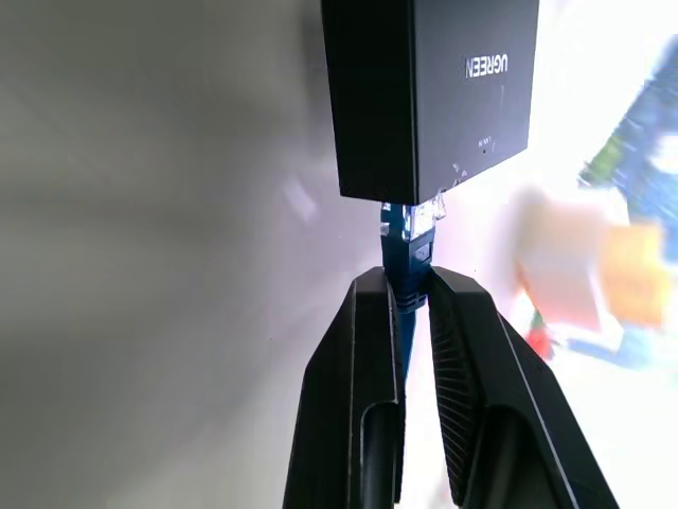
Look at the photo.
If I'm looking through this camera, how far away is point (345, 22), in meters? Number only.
0.071

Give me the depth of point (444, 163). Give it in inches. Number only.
3.2

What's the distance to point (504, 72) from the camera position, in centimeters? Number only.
9.4

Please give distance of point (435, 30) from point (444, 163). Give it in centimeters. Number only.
2.4

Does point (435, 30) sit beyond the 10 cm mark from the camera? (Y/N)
N

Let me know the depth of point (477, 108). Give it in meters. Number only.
0.087

